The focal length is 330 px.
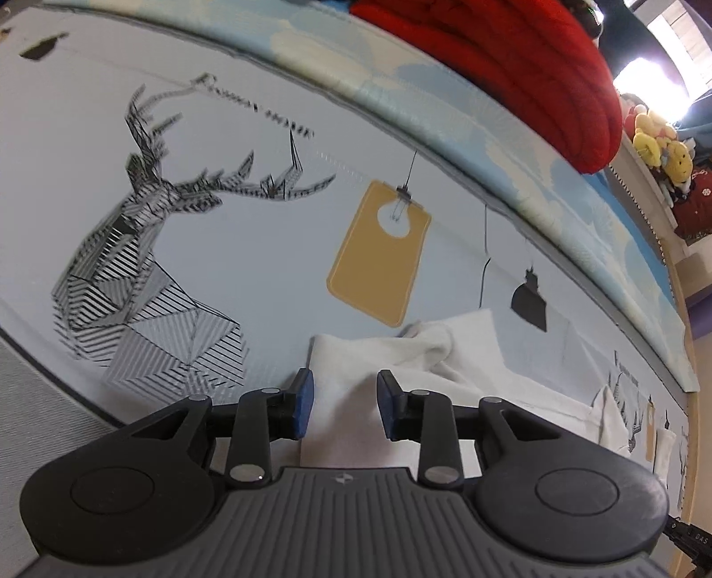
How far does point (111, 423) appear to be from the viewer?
0.429 ft

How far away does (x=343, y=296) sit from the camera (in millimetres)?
214

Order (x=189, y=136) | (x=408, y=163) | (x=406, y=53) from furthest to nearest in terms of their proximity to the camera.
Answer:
(x=406, y=53)
(x=408, y=163)
(x=189, y=136)

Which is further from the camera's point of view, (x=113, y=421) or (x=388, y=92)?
(x=388, y=92)

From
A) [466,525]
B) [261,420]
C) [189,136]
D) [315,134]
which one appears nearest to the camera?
[466,525]

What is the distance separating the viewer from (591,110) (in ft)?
1.26

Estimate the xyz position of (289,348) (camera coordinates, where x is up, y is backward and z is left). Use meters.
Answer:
(-0.027, -0.187, 0.033)

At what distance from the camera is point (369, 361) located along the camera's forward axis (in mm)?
185

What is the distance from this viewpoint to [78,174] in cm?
16.0

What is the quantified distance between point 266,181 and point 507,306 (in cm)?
23.6

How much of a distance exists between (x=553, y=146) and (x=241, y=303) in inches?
24.56

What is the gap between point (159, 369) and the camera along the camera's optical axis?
0.15m

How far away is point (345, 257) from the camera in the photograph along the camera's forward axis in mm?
226

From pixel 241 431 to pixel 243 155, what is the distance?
0.681ft

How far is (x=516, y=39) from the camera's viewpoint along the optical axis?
344 mm

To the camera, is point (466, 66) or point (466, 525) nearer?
point (466, 525)

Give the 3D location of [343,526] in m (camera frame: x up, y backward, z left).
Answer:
(-0.039, -0.048, 0.000)

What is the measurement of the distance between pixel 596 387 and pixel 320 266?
0.37m

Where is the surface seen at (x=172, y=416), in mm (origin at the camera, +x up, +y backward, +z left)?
(-33, -82, 50)

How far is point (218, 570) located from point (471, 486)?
51mm

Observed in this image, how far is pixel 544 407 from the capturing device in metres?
0.26

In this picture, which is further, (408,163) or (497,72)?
(497,72)
